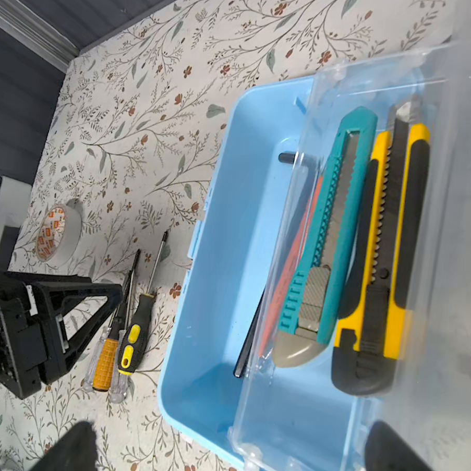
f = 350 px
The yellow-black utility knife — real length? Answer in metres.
About 0.158 metres.
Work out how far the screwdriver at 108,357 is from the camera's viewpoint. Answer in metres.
About 0.411 metres.
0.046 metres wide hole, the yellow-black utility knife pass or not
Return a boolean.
True
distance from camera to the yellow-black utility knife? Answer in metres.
About 0.183 metres.
